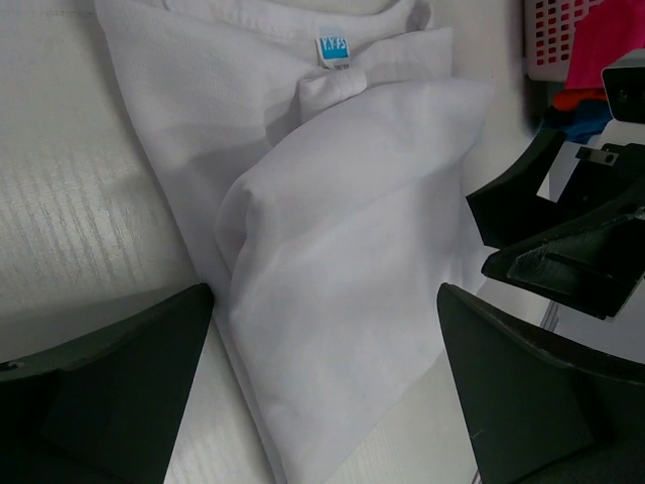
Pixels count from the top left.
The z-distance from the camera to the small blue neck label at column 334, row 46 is 7.8 in.
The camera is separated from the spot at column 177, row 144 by 5.3 in.
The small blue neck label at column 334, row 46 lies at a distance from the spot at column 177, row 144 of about 4.2 in.
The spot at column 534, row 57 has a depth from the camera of 18.3 in.
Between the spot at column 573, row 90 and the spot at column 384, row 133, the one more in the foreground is the spot at column 384, row 133.
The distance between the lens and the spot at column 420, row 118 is 8.0 in.
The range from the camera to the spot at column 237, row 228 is 5.6 in.
